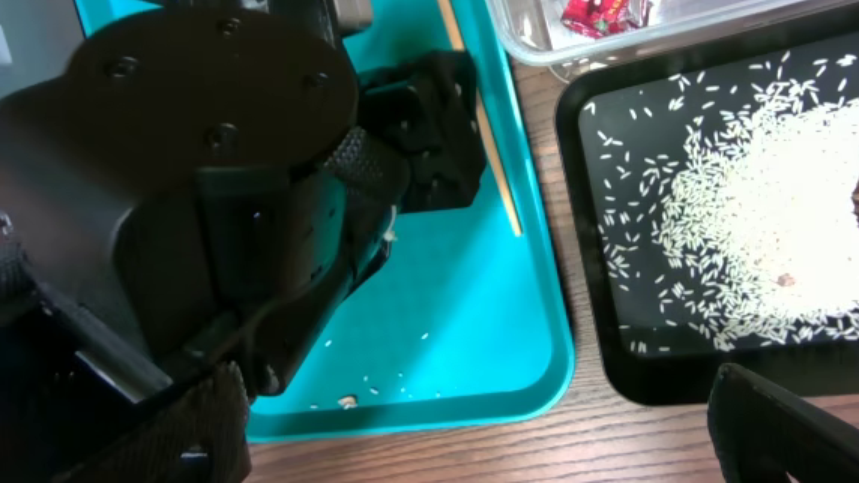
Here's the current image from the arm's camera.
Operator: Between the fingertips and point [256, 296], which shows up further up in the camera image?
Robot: Point [256, 296]
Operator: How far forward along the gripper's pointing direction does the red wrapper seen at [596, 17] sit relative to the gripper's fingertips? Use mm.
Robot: 212 millimetres
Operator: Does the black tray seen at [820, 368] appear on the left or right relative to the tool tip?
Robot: Right
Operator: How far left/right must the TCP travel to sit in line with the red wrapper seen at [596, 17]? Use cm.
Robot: Right by 6.5 centimetres
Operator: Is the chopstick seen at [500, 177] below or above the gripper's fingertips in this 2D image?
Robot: Above
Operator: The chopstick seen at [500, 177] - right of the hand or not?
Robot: Yes
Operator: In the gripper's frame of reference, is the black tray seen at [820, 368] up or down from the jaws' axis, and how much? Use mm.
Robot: Down by 120 millimetres
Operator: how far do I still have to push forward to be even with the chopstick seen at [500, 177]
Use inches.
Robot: 8.4 inches
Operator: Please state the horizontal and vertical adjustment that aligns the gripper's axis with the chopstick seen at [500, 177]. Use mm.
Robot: Right by 15 millimetres; down by 36 millimetres
